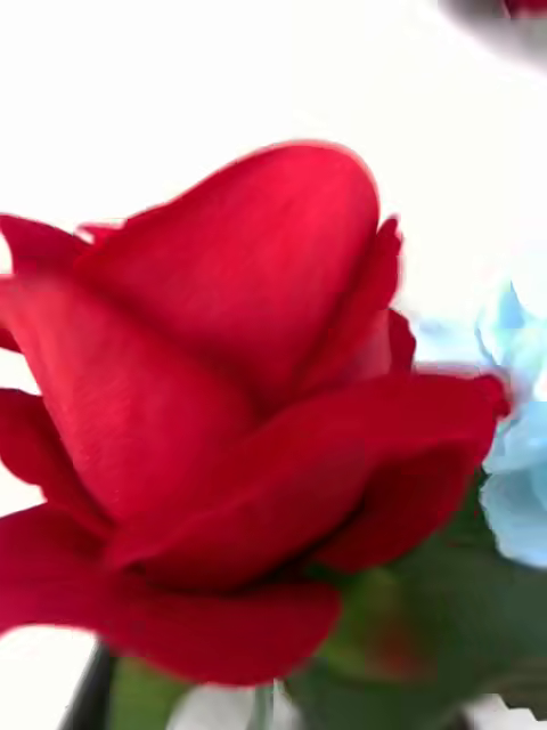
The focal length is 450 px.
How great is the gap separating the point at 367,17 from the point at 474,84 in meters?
0.036

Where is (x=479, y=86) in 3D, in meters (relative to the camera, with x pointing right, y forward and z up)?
(0.060, 0.127, 0.081)

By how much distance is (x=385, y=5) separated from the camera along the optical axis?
124 mm

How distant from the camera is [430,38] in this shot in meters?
0.126

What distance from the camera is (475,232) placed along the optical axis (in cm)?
12.6

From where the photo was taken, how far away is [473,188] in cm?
12.6

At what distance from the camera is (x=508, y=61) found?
0.129m

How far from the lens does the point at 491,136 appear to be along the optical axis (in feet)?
0.418

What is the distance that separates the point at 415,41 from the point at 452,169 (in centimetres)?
3.8

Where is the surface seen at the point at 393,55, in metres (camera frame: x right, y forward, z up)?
(0.034, 0.124, 0.087)

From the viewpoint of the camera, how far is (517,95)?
0.129m

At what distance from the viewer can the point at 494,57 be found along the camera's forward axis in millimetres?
128

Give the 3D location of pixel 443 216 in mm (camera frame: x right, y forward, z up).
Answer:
(48, 125, 42)

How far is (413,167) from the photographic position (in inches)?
4.88
